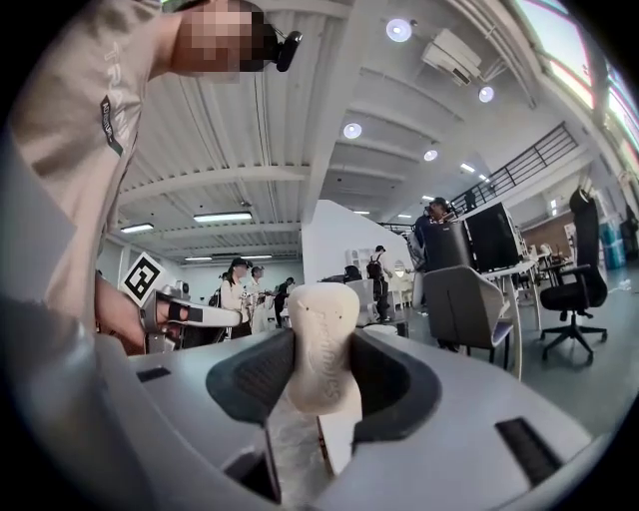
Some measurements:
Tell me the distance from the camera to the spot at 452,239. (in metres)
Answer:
1.02 m.
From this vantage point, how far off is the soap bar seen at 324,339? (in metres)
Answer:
0.10 m.
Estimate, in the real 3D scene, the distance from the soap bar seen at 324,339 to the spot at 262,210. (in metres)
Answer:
3.35 m.
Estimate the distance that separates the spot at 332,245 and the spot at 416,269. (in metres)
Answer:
2.83 m.
